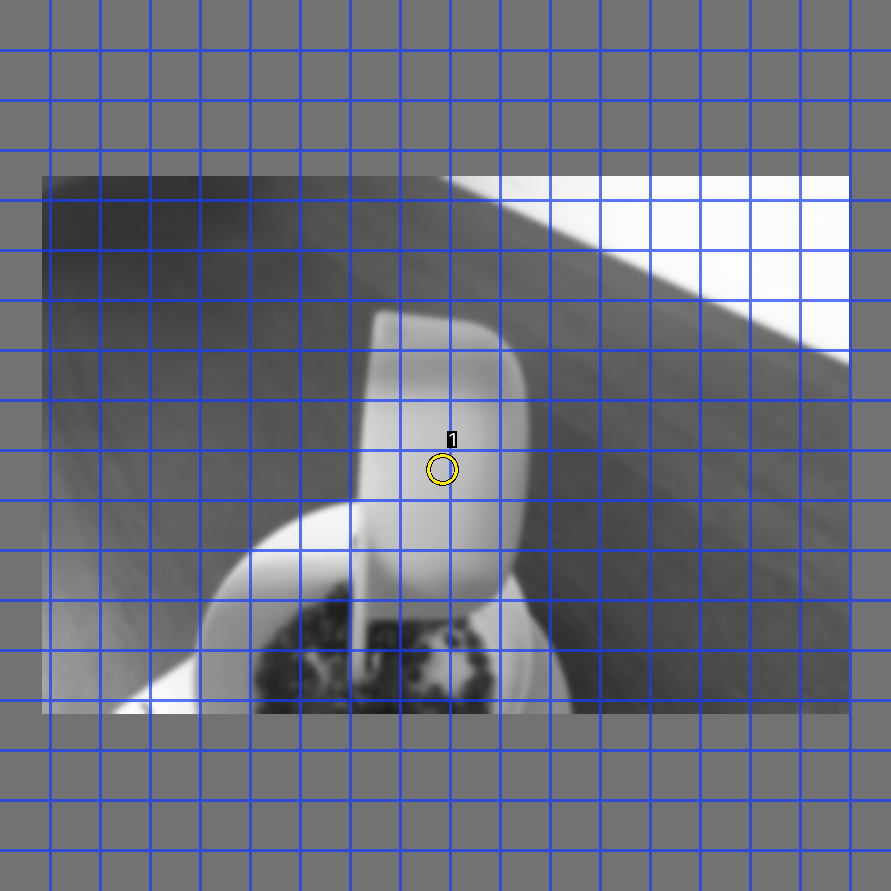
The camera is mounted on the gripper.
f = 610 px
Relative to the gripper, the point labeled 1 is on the right.
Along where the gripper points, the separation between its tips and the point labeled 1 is 2.0 cm.
